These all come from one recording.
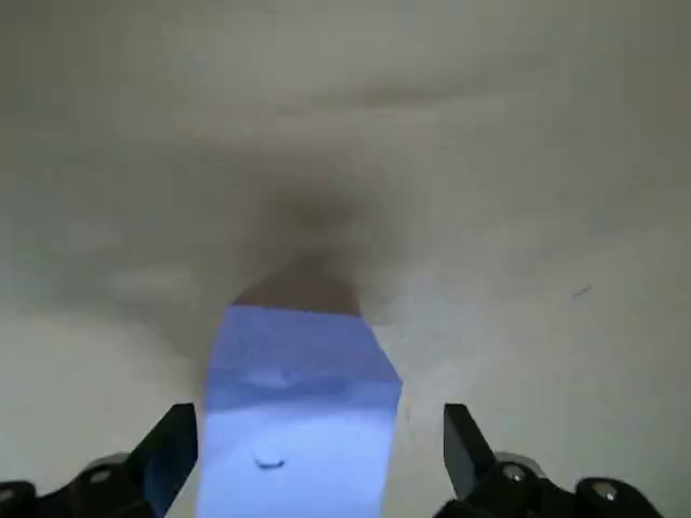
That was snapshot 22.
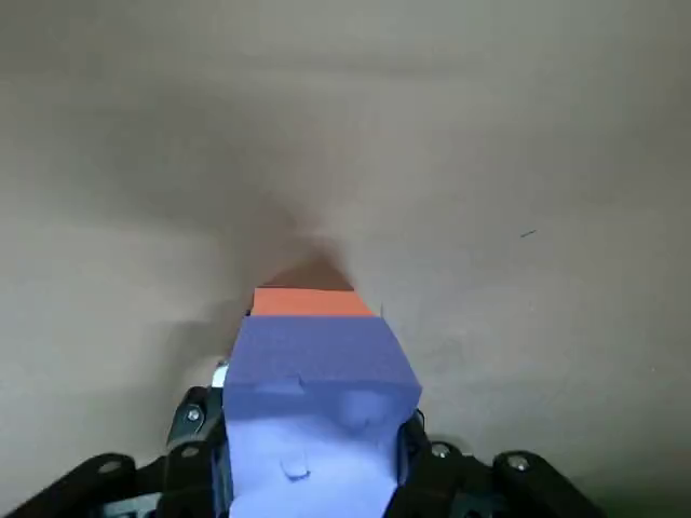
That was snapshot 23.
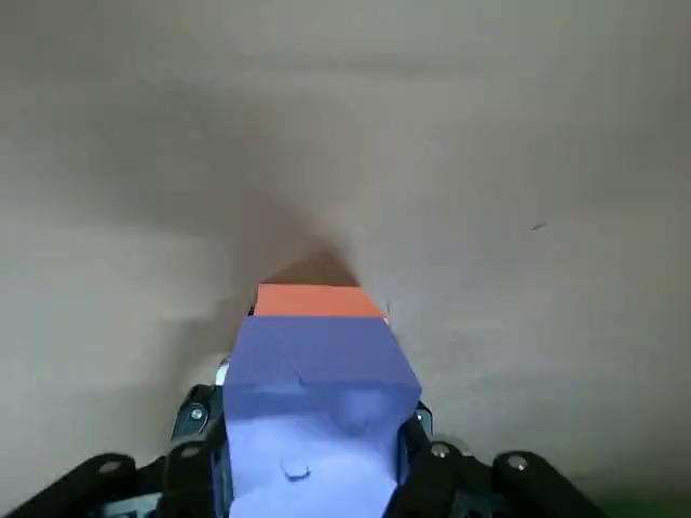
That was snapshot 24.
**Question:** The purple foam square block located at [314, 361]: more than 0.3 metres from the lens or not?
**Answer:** No.

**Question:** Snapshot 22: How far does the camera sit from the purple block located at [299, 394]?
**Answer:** Approximately 0.122 metres.

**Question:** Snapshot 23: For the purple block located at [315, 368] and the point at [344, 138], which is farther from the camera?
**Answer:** The point at [344, 138].

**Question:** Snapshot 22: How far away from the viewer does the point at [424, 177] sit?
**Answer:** Approximately 0.181 metres.

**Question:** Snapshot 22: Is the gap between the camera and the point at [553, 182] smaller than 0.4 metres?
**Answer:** Yes.

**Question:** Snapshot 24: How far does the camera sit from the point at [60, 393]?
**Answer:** Approximately 0.234 metres.

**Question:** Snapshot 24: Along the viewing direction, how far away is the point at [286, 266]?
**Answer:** Approximately 0.238 metres.

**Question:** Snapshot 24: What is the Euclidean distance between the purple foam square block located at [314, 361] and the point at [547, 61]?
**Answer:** Approximately 0.218 metres.

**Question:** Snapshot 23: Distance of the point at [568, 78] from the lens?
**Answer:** Approximately 0.248 metres.

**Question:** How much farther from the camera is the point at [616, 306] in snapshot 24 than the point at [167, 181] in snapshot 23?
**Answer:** 0.049 metres.

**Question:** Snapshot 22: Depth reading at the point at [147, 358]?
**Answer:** Approximately 0.178 metres.

